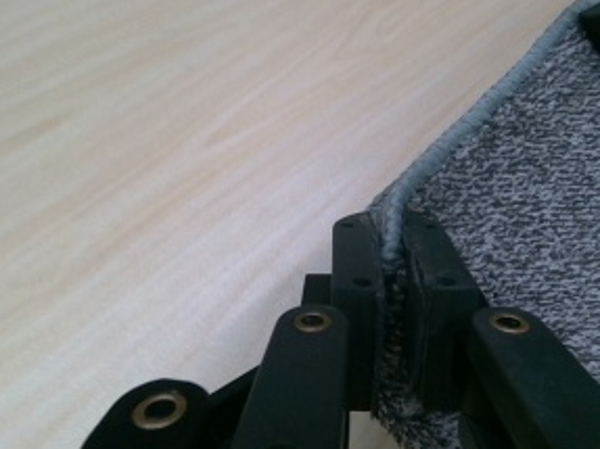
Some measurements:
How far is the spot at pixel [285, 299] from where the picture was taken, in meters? Maybe 0.156 m.
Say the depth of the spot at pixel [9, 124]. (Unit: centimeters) It's roughly 20.7 cm from the lens.
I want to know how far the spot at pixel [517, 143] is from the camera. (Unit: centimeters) About 11.5 cm.
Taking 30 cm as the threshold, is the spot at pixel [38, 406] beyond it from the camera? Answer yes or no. no
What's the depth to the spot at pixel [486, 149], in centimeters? It's roughly 11.1 cm from the lens.
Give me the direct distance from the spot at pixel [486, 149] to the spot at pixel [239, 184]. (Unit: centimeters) 10.0 cm or so.
